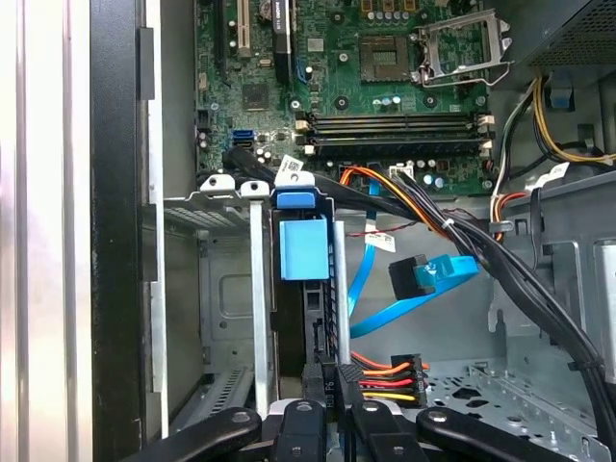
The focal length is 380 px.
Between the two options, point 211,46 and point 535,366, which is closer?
point 535,366

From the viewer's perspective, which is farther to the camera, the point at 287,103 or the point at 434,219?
the point at 287,103

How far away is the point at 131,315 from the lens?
0.486 ft

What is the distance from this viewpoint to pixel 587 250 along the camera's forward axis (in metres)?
0.220

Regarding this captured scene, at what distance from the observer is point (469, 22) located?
311 millimetres

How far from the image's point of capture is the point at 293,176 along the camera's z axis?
171 millimetres

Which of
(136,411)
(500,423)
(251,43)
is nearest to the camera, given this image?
(136,411)

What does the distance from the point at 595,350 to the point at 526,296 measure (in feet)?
0.131

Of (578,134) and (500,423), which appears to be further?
(578,134)

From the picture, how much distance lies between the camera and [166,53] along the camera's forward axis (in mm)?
236

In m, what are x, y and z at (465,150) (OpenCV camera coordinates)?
(0.129, -0.068, 0.307)

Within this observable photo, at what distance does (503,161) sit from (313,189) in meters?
0.217

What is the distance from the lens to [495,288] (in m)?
0.266

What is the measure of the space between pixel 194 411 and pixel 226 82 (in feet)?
0.809

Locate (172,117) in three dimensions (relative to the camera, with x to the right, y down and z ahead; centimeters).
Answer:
(-8.7, -7.7, 24.8)

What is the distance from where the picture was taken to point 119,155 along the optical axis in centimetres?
15.2

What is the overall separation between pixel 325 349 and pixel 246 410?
6.9cm

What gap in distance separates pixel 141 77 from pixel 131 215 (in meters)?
0.058

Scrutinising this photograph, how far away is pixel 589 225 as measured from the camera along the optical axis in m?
0.217

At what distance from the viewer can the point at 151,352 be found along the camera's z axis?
0.503ft

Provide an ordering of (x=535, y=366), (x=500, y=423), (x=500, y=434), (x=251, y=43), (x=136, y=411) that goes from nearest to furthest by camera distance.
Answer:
(x=500, y=434) → (x=136, y=411) → (x=500, y=423) → (x=535, y=366) → (x=251, y=43)

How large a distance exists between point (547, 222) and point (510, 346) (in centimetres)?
11.0

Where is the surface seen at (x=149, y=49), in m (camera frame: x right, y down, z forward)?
(-0.066, -0.079, 0.160)
